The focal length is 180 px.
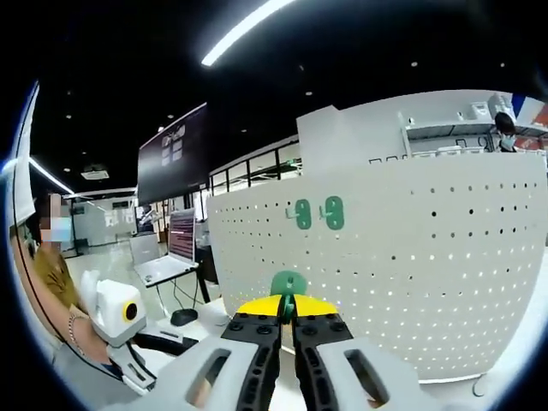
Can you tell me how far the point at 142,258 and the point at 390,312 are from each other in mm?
4491

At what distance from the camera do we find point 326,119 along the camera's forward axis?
105.38 inches

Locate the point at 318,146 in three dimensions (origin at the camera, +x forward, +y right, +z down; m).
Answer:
(2.791, 0.564, -1.040)

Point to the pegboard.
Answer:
(445, 257)

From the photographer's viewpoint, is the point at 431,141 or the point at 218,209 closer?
the point at 218,209

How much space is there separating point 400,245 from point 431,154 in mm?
1960

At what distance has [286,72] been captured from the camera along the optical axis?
197.1cm

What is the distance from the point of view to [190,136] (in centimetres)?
60.7

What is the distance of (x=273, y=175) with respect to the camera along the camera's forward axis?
4.19 metres

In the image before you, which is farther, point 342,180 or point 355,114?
point 355,114

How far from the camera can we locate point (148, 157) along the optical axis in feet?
2.40

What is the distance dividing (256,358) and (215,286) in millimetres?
2777

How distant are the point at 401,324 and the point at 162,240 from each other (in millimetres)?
5245

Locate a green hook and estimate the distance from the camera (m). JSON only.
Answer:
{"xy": [288, 285], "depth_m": 0.119}

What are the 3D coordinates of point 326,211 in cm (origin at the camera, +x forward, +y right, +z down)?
(24.4, 5.8, 0.1)

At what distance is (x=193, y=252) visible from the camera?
0.68m

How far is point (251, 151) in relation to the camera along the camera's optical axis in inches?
173.38

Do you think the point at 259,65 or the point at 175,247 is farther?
the point at 259,65

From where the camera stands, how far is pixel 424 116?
1.73 m
